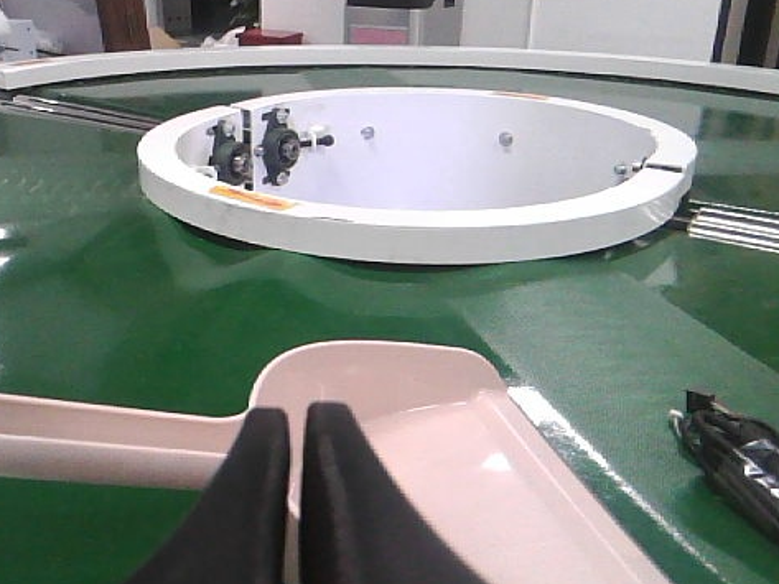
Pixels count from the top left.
Where does the dustpan located at (x=453, y=456) sit, left or right, with respect to the gripper?
The lateral correction needed for the dustpan located at (x=453, y=456) is to the right.
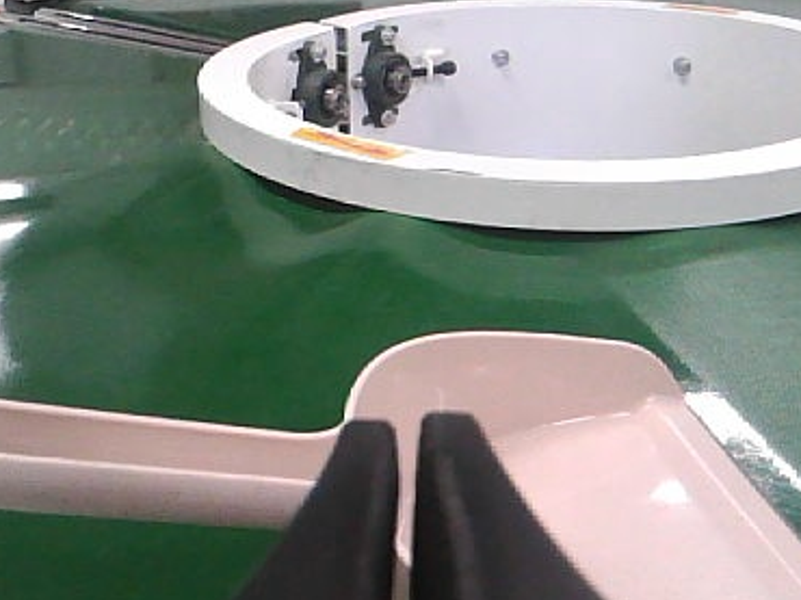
Where does the dustpan located at (x=613, y=484) sit, left or right, with respect to the gripper?
The lateral correction needed for the dustpan located at (x=613, y=484) is to the right.
